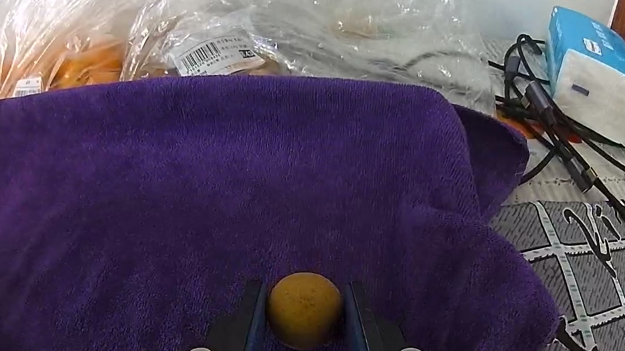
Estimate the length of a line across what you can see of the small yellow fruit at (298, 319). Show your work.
True size ~ 2.7 cm
Edges: (288, 345), (317, 274)
Size in the image = sqrt((317 - 288)**2 + (345 - 274)**2) = 77 px
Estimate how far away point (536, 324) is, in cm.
9.1
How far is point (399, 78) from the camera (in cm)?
20.2
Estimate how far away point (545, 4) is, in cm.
26.1
